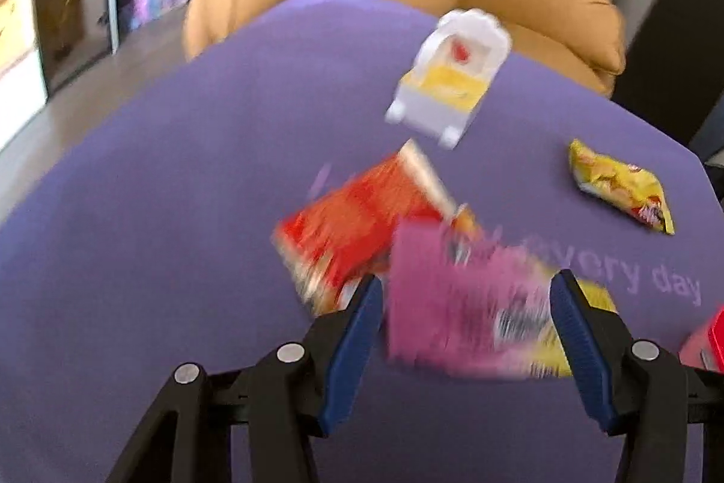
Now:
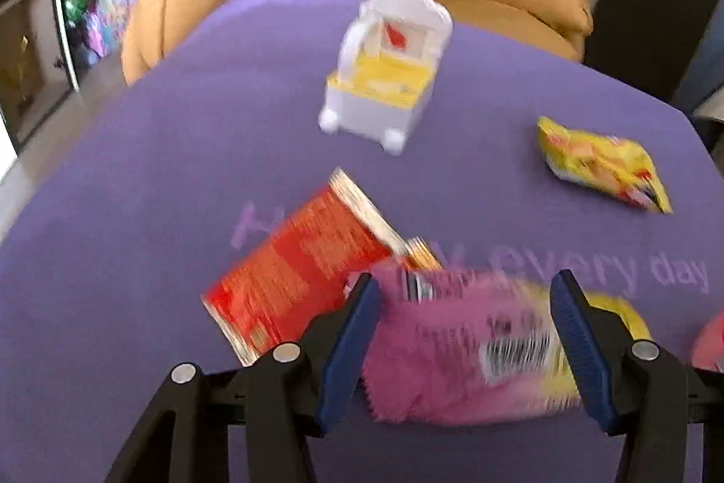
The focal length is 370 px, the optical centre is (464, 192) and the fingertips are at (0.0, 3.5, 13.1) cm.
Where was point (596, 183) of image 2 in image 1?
[612, 198]
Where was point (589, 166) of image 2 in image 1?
[609, 184]
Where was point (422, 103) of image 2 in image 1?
[475, 110]
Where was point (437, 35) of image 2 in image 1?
[495, 55]
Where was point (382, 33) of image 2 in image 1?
[451, 46]
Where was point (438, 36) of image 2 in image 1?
[496, 57]
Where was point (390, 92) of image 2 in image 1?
[451, 96]
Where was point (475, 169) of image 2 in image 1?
[515, 171]
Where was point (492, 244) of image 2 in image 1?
[526, 230]
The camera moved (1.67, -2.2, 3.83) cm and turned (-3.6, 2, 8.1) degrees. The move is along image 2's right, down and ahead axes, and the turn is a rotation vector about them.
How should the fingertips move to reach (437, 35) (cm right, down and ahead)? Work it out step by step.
Same point in image 1: (495, 55)
Lens distortion: too large to triangulate
Depth ≈ 22.4 cm
Right of the camera ≈ -1.7 cm
Down from the camera ≈ -10.2 cm
From the fingertips = (right, down, depth) − fingertips = (-1.7, -10.2, 22.4) − (0.0, 3.5, 13.1) = (-1.7, -13.7, 9.3) cm
Between the fingers? no
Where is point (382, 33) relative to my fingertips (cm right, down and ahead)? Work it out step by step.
Same point in image 1: (451, 46)
Lens distortion: too large to triangulate
Depth ≈ 22.6 cm
Right of the camera ≈ -5.4 cm
Down from the camera ≈ -10.5 cm
From the fingertips = (right, down, depth) − fingertips = (-5.4, -10.5, 22.6) − (0.0, 3.5, 13.1) = (-5.4, -14.0, 9.5) cm
Between the fingers? no
